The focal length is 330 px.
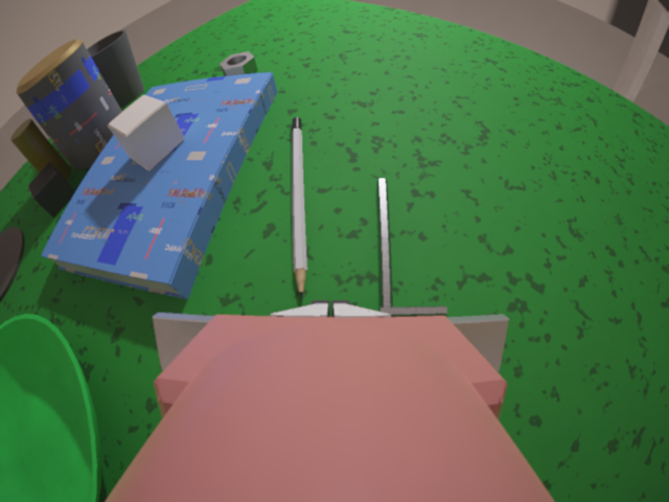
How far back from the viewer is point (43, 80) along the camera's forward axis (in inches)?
6.50

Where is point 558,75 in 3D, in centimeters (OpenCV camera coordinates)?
(24.1, -18.8, 26.8)

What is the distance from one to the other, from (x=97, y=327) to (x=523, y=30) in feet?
9.748

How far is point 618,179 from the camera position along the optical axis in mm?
193

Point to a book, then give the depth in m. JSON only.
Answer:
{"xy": [165, 198], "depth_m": 0.190}

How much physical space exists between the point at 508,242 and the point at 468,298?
46 millimetres

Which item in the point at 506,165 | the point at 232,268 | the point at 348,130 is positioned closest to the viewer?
the point at 232,268

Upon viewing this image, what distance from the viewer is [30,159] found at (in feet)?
0.696

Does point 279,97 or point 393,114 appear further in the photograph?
point 279,97

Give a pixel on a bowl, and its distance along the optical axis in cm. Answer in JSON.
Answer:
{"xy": [45, 417], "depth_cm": 13.8}

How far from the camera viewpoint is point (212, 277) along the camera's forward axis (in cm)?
18.3

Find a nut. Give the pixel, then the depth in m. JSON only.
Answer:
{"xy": [238, 68], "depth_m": 0.278}

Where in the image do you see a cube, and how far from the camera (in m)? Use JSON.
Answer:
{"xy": [146, 131], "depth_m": 0.186}

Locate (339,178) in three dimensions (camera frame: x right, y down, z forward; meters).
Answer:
(0.003, -0.047, 0.211)

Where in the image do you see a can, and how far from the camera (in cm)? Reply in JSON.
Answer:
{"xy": [70, 103], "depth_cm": 19.6}

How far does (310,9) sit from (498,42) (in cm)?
25.5

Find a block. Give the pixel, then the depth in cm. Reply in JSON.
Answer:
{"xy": [51, 189], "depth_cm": 21.5}

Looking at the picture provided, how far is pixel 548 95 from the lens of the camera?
0.814ft

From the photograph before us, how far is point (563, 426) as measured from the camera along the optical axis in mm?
122

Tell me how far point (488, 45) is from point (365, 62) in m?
0.153

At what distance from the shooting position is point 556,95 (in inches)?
9.78

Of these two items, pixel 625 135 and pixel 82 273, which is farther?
pixel 625 135

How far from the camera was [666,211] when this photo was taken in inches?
6.86
